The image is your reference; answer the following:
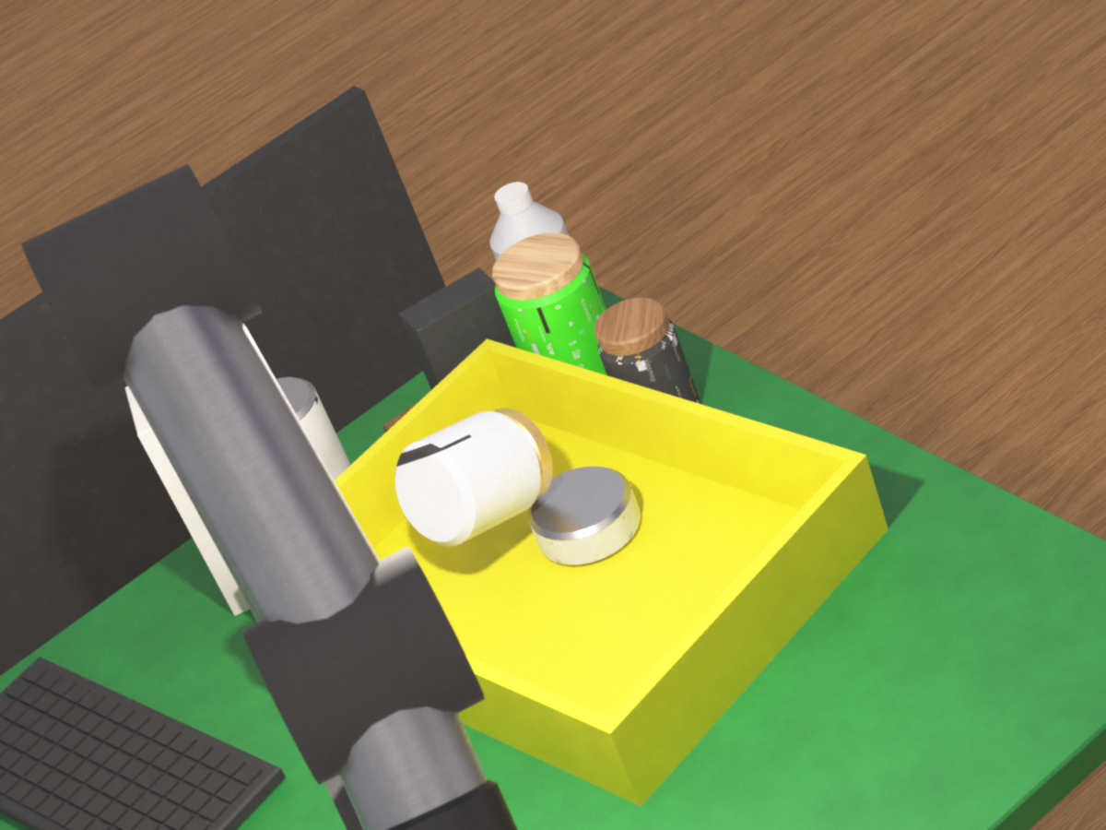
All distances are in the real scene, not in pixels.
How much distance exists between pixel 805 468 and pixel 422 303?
1.351 feet

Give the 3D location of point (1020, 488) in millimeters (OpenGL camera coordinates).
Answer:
(584, -91, -2961)

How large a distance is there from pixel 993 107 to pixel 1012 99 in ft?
0.11

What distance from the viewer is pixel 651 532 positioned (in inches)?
73.02

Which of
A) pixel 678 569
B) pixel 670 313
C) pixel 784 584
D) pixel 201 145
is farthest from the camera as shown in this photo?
pixel 201 145

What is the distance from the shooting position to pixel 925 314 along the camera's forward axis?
3.29 meters

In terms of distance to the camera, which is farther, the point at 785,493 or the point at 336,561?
the point at 785,493

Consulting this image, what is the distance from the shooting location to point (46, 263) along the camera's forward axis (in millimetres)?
1055

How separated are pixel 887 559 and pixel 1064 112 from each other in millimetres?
1967

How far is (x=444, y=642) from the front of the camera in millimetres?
1038

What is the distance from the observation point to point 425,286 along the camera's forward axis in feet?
8.12

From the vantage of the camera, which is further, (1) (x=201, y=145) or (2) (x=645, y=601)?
(1) (x=201, y=145)

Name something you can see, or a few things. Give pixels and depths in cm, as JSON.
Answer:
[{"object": "keyboard", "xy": [115, 762], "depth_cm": 181.8}, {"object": "can", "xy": [584, 515], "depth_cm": 183.9}]

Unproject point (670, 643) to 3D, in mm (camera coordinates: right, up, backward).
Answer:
(87, -169, -1751)

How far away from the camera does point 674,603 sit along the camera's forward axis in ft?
5.85

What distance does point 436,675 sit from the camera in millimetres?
1041

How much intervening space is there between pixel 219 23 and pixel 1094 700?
342.7 centimetres

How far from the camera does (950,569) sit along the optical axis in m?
1.73
